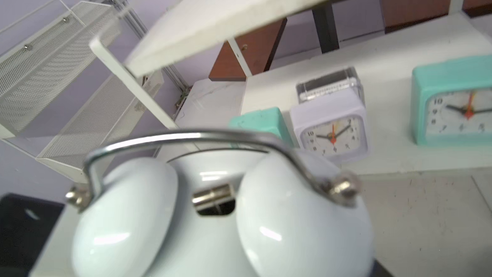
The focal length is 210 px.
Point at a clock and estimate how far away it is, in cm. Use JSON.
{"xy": [474, 95], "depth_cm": 15.0}
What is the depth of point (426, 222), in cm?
28.0
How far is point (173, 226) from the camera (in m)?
0.069
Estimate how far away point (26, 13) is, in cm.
48.5
